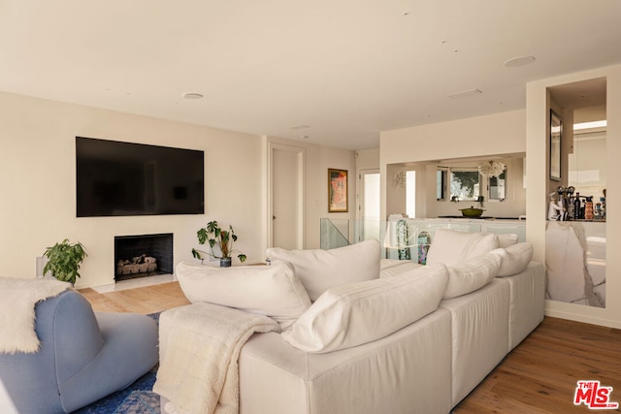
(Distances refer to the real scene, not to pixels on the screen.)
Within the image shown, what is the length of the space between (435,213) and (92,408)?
6.91 meters

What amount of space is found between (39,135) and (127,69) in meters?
1.87

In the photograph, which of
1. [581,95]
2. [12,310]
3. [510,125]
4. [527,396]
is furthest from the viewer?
[510,125]

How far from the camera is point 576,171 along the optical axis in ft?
24.8

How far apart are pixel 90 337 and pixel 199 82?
2879 millimetres

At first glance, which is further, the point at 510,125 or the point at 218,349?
the point at 510,125

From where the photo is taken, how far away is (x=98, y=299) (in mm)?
4469

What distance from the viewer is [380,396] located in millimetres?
1385

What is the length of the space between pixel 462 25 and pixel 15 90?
186 inches

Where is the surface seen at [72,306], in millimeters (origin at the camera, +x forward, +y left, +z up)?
(1798, 1158, -486)

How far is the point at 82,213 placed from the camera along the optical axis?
4.87m

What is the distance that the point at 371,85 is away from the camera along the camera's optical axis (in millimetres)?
4082

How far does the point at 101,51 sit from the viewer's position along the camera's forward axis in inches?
125

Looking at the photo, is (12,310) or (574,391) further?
(574,391)

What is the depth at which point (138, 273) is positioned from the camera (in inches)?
228

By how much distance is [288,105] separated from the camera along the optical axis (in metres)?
4.89

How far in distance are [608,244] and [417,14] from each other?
2896 mm

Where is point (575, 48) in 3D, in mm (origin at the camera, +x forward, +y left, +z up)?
(3146, -2259, 1346)

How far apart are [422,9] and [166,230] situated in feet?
15.6

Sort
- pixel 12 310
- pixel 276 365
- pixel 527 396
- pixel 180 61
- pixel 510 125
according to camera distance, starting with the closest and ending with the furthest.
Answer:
pixel 276 365
pixel 12 310
pixel 527 396
pixel 180 61
pixel 510 125

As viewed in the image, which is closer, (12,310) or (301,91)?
(12,310)

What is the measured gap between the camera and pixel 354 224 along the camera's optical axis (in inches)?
221

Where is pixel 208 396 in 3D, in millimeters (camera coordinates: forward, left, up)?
(1310, 363, -670)
